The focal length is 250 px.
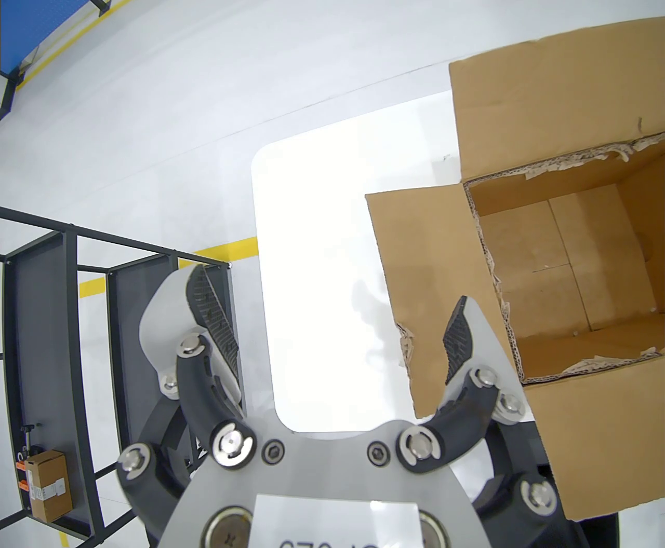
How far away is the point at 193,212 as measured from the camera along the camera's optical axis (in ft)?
4.387

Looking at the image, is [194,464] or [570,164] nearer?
[570,164]

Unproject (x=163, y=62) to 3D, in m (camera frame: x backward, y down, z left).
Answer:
(-1.547, -1.455, 1.065)

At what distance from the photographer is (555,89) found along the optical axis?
0.224m

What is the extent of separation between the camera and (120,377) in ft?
3.162

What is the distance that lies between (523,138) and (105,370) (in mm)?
1978

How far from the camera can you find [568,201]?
1.254ft

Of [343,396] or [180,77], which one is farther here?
[180,77]

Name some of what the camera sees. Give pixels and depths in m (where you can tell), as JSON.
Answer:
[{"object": "small carton", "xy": [47, 485]}, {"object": "black metal rack", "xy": [63, 363], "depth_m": 0.577}, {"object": "white table", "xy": [311, 234], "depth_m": 0.492}]

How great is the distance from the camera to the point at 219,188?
130.8 cm

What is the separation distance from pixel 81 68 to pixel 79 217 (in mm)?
1398

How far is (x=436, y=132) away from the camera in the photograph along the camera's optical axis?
450 millimetres

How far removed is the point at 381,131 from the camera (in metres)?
0.477

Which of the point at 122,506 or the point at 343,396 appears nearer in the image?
the point at 343,396

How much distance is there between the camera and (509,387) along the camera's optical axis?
8.0 centimetres

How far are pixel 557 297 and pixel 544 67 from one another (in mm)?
320

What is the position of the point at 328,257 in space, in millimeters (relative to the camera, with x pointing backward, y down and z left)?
(-479, -42, -11)

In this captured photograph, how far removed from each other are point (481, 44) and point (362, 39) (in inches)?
22.58
